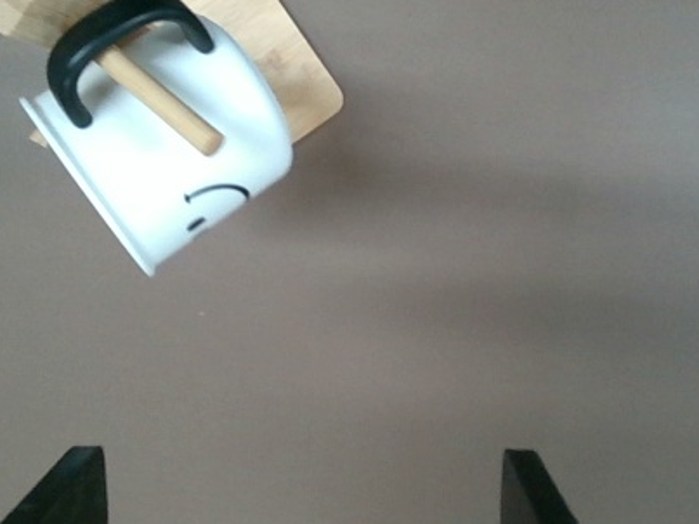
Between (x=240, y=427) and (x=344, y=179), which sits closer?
(x=344, y=179)

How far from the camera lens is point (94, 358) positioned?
1.956 feet

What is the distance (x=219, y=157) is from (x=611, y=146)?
39.4 centimetres

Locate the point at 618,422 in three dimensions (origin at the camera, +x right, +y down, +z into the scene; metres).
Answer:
(0.236, 0.140, 0.596)

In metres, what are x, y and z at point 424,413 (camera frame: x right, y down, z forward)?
(0.066, 0.133, 0.598)

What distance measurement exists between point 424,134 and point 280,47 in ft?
0.453

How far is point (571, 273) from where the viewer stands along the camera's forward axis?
57.5 cm

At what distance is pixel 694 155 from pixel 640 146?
1.80 inches

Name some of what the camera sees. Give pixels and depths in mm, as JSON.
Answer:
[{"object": "cup", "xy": [162, 146], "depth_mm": 270}]

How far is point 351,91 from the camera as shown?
553mm

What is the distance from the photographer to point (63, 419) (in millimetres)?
606

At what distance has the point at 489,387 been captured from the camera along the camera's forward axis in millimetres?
593

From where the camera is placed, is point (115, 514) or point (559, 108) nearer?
point (559, 108)

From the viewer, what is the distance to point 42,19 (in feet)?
0.749

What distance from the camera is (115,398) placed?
1.975 feet

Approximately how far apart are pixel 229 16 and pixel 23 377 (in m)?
0.364

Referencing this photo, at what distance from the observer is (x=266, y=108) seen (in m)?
0.283
